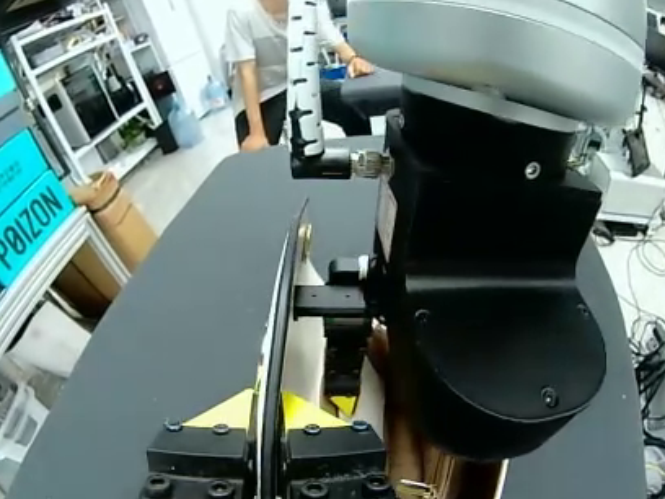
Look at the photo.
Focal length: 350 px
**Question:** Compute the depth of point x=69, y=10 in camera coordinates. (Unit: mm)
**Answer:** The depth is 1885 millimetres.

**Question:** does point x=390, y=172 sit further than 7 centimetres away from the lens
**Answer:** Yes.

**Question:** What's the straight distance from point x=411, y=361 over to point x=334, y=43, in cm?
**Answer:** The distance is about 138.3 centimetres.

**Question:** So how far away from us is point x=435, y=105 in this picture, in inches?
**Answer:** 3.4 inches, roughly.

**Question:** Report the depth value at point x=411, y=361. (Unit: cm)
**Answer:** About 9.3 centimetres.

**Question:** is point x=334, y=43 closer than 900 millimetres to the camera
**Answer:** No.

